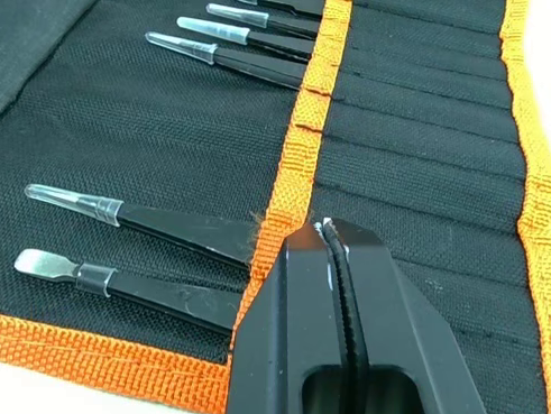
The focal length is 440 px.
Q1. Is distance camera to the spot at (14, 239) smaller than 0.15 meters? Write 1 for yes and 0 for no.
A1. 1

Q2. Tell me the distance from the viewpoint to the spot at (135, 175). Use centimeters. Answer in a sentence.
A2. The camera sees the spot at (135, 175) at a depth of 11.8 centimeters.

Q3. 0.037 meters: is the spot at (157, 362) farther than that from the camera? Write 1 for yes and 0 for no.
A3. 1

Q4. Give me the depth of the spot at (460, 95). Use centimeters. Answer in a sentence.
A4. The spot at (460, 95) sits 13.9 centimeters from the camera.

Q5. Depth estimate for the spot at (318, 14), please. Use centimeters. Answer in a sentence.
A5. From the lens, the spot at (318, 14) is about 15.9 centimeters away.

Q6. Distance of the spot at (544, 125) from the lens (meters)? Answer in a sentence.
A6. In camera coordinates, the spot at (544, 125) has a depth of 0.130 meters.

